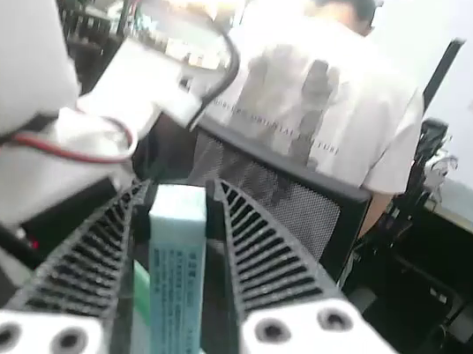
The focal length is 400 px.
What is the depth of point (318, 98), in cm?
77.7
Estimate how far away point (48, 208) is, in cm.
13.4
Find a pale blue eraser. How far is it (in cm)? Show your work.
Pixel: (177, 213)
Opposite edges: (149, 269), (204, 269)
Apparent span = 204 - 149 = 55 px
Physical span ≈ 1.7 cm
Depth = focal length * physical span / apparent span = 400 * 1.7 / 55 = 12.4 cm
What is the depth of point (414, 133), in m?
0.808
